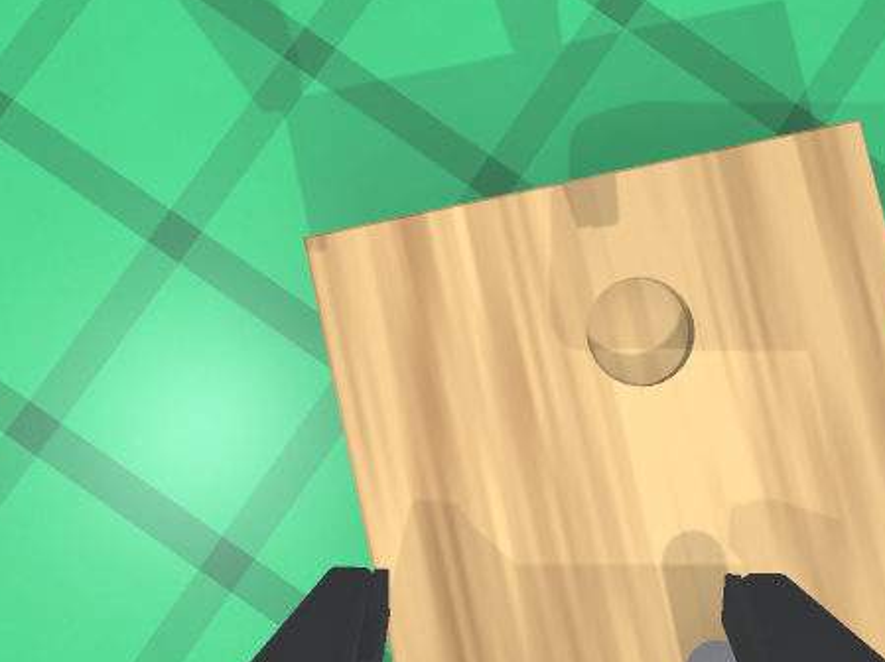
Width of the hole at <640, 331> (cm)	1.9cm
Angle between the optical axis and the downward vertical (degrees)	3°
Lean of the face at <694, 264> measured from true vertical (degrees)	90°
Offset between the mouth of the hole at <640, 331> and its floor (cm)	0.4cm
